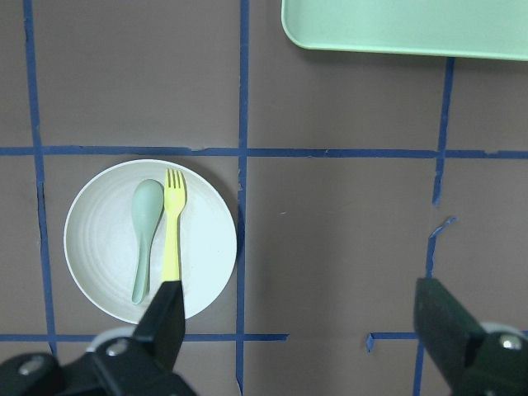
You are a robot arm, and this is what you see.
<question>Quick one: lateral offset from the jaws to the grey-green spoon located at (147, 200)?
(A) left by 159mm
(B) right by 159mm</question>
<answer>A</answer>
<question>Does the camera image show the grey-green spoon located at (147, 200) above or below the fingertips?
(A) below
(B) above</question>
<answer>B</answer>
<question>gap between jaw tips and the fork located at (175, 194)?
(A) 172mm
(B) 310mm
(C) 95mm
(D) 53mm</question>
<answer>B</answer>
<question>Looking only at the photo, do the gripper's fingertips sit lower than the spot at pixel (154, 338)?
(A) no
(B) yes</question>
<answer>A</answer>
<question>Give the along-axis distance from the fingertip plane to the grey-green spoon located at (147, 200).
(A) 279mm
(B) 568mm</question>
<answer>A</answer>
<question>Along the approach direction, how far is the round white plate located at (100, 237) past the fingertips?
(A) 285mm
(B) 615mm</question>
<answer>A</answer>
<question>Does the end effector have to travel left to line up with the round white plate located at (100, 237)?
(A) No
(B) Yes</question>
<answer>B</answer>
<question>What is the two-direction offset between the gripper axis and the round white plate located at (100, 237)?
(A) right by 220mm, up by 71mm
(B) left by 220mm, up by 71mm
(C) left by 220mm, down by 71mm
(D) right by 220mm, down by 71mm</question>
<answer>C</answer>
